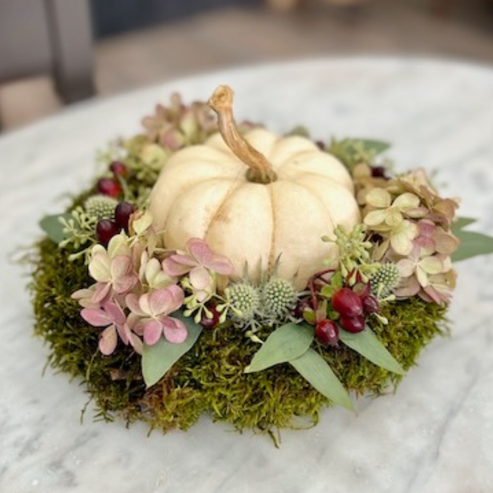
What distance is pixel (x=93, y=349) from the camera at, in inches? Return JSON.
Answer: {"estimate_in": 29.4}
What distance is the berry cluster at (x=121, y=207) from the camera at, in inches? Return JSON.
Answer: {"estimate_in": 30.7}
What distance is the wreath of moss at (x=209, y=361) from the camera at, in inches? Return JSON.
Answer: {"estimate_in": 28.5}
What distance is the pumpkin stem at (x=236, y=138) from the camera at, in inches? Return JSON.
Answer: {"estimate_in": 30.0}
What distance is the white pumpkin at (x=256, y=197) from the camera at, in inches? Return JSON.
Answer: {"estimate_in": 30.1}
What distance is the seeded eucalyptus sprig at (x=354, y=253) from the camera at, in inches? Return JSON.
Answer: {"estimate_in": 29.0}
